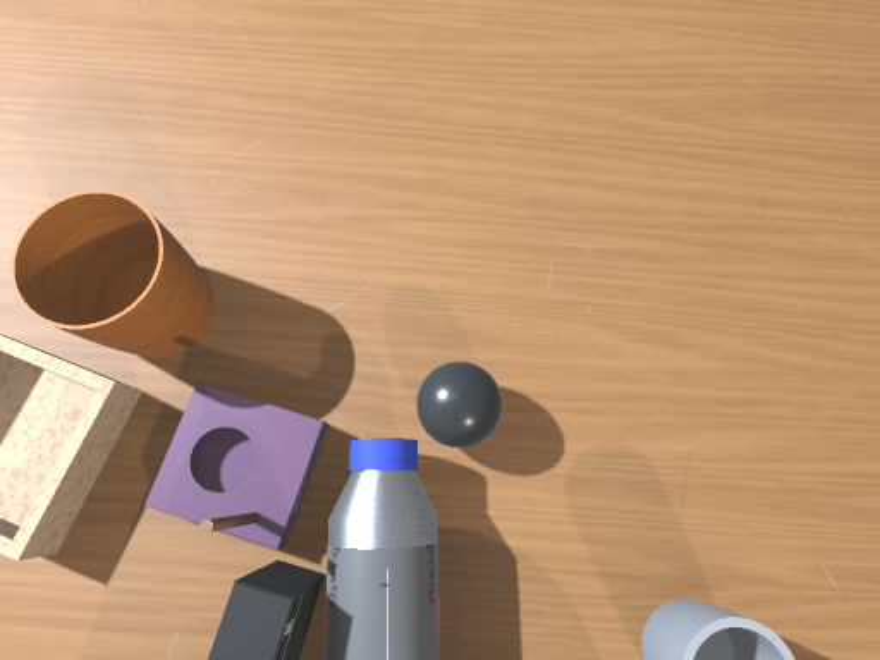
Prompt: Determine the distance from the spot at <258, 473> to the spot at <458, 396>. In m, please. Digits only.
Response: 0.098

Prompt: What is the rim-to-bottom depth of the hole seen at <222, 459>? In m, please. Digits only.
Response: 0.011

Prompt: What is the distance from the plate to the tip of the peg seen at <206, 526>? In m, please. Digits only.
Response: 0.058

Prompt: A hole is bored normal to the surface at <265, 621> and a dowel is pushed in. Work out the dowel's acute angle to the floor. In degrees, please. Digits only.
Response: 90

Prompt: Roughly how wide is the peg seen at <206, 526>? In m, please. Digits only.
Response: 0.005

